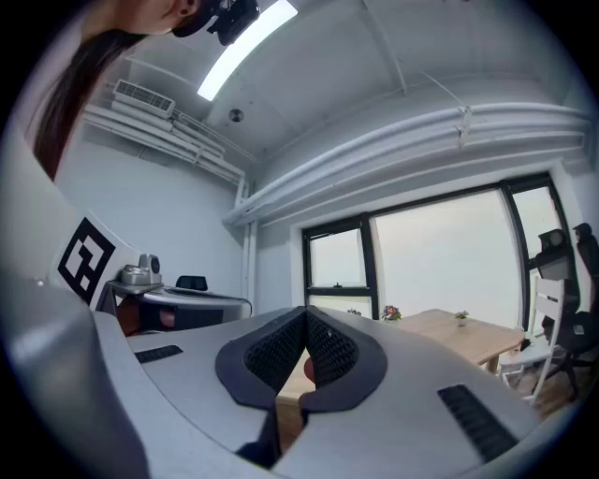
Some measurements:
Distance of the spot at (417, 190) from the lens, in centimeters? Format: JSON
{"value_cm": 105.8}
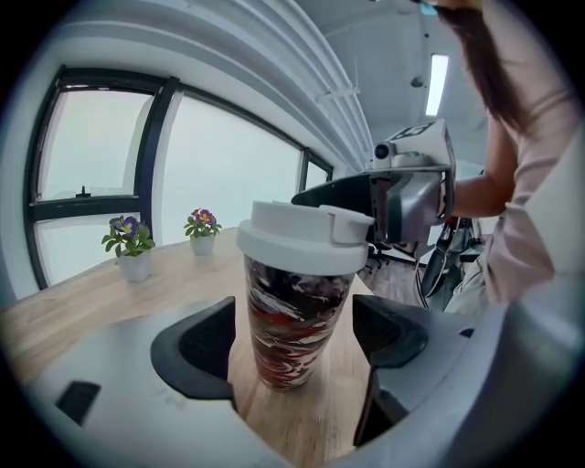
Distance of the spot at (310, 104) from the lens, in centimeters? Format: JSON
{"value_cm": 112.1}
